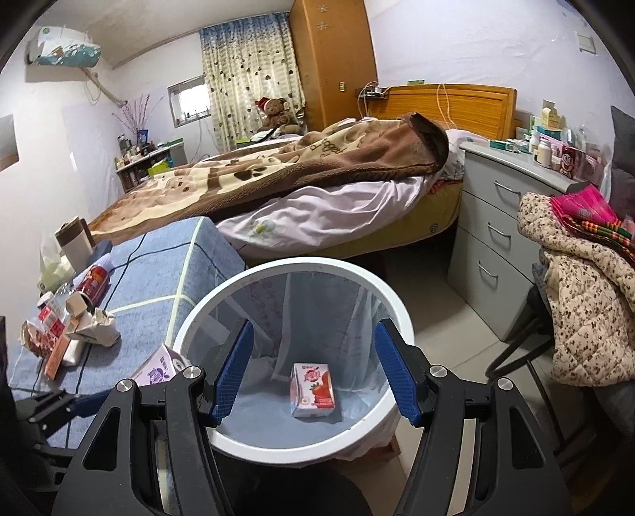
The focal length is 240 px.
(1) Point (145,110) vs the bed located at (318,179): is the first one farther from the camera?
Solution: Yes.
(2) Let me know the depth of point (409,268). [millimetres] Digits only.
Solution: 1018
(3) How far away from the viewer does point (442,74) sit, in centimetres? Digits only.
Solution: 95.7
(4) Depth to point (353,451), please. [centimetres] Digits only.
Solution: 15.0
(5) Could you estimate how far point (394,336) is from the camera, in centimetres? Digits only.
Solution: 9.8
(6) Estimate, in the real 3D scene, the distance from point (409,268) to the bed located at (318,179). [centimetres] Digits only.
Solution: 59.8
